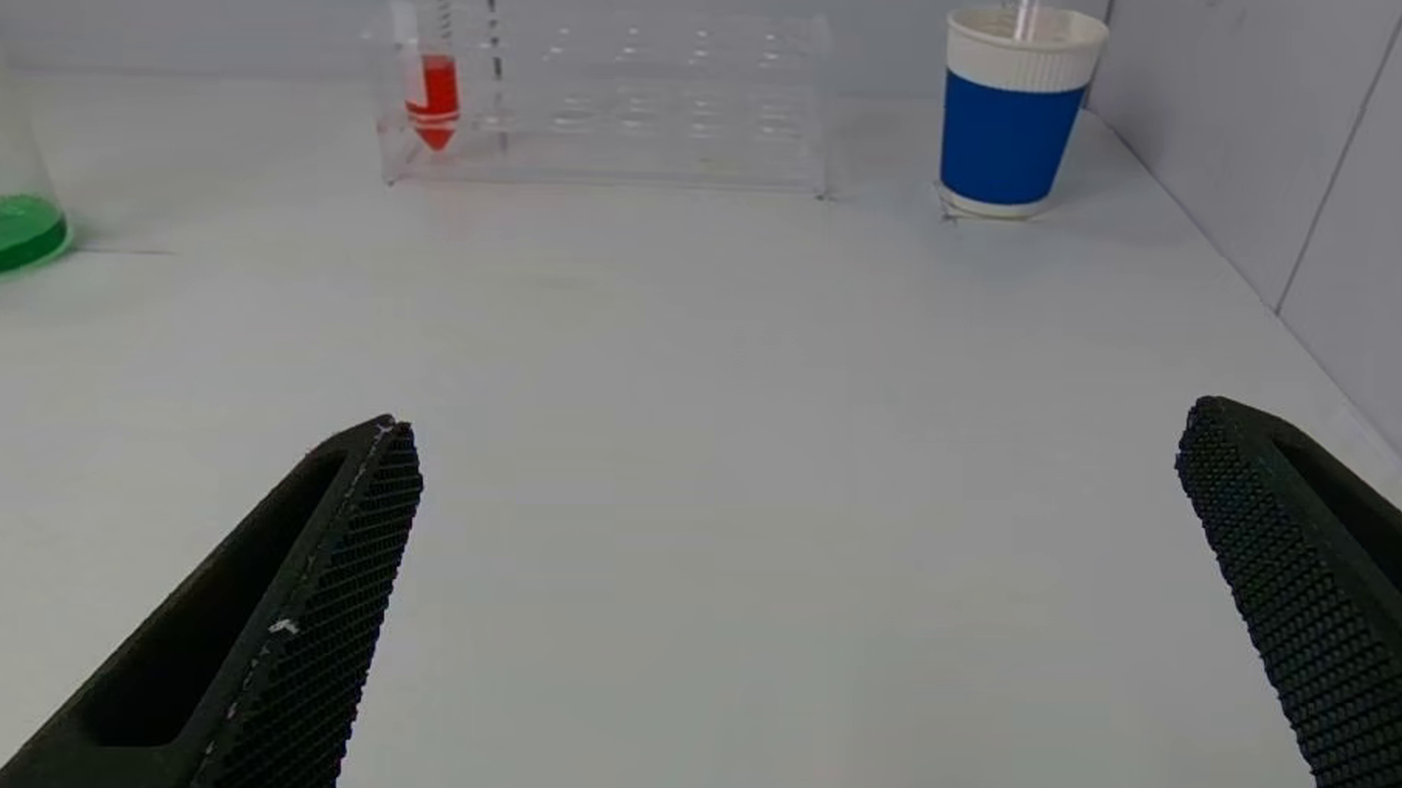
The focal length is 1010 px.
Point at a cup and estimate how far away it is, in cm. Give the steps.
Position in the image: (1020, 78)
Endpoints: (1017, 217), (1027, 38)
Size in pixels = sqrt((1027 - 1017)^2 + (217 - 38)^2) = 179 px
Actual size: about 8.8 cm
Distance from the camera = focal length * actual size / size in pixels = 1010 * 8.8 / 179 = 49.7 cm
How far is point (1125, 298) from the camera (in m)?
0.46
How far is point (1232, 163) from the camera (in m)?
0.49
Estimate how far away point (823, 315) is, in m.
0.43
